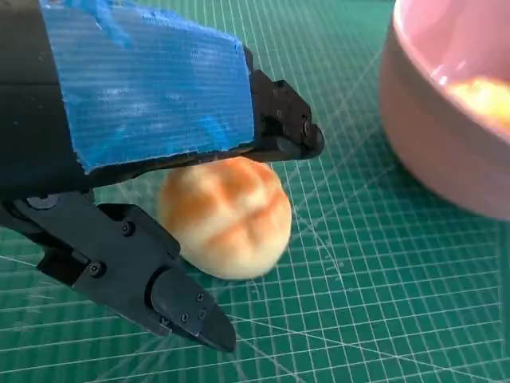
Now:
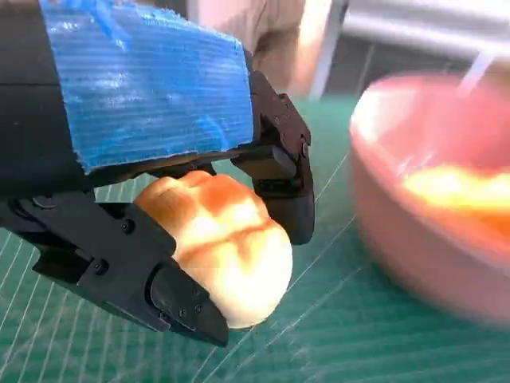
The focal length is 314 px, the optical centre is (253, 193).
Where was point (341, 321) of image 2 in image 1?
[357, 226]
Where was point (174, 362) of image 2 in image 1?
hidden
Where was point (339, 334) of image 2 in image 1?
[355, 237]
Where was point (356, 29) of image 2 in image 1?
out of view
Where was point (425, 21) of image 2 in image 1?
out of view
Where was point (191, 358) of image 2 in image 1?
hidden
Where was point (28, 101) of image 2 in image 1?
on the gripper
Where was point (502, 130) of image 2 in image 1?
out of view
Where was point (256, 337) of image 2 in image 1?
hidden
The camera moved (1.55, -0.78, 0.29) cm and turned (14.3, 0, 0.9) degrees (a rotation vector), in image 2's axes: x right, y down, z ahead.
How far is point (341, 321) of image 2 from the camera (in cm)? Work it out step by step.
Match in image 1: (357, 226)
Lens distortion: small
Corrected for the turn = (357, 226) rotated by (-14.3, 0, -0.9) degrees = (364, 307)
Disparity in x = 364 − 341 = 23 px
Pixels from centre = 364 − 253 = 111 px
Depth = (focal length × move right − pixels from centre × move ahead) / disparity = (314 × 1.55 − 111 × 0.29) / 23 = (486.7 − 32.19) / 23 = 454.51 / 23 = 19.8 cm
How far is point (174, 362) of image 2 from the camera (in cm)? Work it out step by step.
Match in image 1: hidden, so can't triangulate
Depth by eye ≈ 16.7 cm
